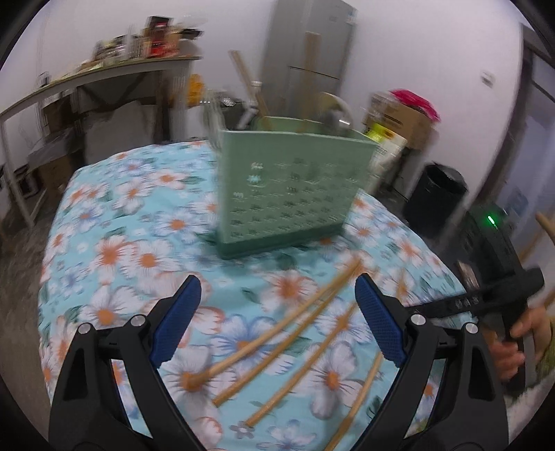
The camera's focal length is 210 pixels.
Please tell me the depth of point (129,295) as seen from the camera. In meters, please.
0.150m
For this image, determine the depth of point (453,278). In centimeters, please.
27.1cm
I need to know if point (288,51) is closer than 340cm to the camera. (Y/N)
Y
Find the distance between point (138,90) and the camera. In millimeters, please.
1210mm
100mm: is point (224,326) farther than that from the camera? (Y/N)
Y
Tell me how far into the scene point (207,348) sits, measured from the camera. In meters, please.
0.147m
